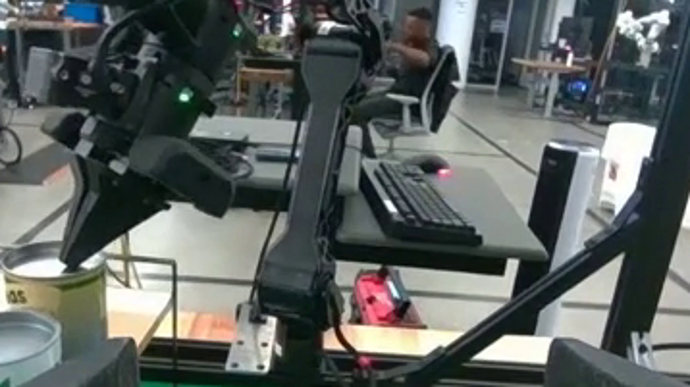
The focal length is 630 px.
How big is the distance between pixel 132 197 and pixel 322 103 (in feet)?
1.00

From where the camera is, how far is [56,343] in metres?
0.33

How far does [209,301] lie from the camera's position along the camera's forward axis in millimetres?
2594

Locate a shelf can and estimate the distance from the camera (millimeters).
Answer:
(54,295), 376 millimeters

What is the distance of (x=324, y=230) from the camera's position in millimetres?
692

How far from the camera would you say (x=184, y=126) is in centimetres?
42.2

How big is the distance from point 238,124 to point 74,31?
4.32 m

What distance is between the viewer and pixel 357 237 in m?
1.04

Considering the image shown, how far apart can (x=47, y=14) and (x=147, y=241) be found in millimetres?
2875

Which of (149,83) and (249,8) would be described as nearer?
(149,83)

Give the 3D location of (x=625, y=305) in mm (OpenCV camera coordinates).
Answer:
(295, 120, 678)

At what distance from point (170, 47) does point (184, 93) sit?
3.0 centimetres

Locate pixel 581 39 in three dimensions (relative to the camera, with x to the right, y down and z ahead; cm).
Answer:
(186.0, -121.0, 528.0)

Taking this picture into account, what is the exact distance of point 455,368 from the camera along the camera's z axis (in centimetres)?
70.1

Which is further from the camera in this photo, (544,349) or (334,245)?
(334,245)

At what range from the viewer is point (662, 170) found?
0.64 metres

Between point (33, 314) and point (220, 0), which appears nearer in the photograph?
point (33, 314)

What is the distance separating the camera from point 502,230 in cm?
111.6
